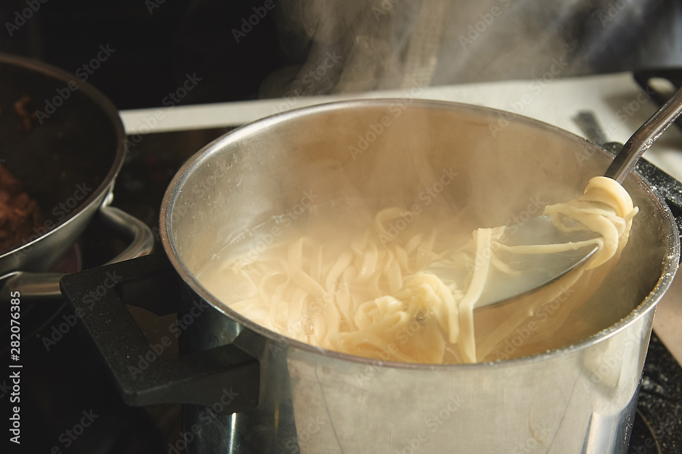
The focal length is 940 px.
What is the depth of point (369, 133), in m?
0.574
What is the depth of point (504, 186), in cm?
58.0
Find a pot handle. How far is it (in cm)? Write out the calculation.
Position in the image: (144, 356)
Endpoints: (74, 273), (242, 409)
Size in pixels = sqrt((242 - 74)^2 + (409 - 273)^2) = 216 px
Real size: about 9.1 cm
Distance from the camera = focal length * real size / size in pixels = 940 * 9.1 / 216 = 39.6 cm
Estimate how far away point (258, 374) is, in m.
0.388
